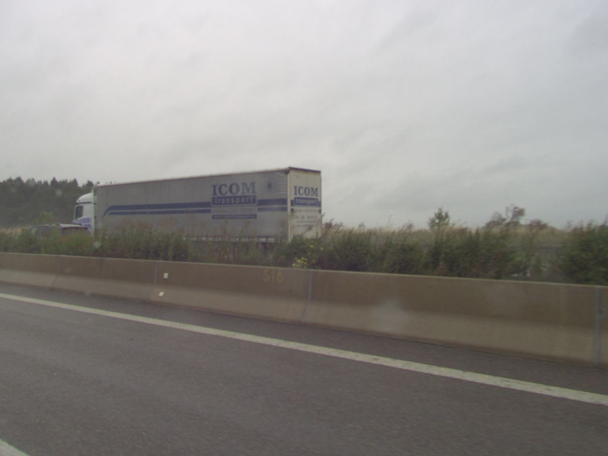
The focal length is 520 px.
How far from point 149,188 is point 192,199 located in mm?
3206

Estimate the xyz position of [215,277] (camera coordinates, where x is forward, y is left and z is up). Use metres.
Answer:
(8.83, 1.54, -0.83)

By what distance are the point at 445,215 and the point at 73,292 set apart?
2731 cm

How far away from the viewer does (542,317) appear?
245 inches

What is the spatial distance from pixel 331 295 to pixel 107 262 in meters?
5.42

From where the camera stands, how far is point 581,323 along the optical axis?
597 centimetres

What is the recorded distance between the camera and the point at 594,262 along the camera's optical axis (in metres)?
6.47

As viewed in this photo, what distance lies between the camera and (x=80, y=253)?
1218cm

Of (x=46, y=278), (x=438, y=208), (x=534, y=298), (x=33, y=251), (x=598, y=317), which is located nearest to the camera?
(x=598, y=317)

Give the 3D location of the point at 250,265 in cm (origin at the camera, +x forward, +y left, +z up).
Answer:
(847, 90, -60)

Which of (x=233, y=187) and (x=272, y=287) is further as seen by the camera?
(x=233, y=187)

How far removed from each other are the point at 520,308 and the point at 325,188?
14.6 meters

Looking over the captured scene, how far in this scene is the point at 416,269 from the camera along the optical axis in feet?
25.0

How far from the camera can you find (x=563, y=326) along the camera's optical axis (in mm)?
6113

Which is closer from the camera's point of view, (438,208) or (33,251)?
(33,251)

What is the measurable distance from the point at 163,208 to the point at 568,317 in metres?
22.0

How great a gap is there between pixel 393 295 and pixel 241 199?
54.0 ft

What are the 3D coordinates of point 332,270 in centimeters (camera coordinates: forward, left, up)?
(761, -40, -59)

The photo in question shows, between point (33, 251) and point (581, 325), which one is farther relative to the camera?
point (33, 251)

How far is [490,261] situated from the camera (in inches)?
276

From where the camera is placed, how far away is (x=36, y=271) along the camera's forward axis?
12059 mm

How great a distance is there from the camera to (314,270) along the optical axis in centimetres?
777

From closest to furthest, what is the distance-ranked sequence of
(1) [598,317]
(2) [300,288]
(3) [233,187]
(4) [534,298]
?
1. (1) [598,317]
2. (4) [534,298]
3. (2) [300,288]
4. (3) [233,187]
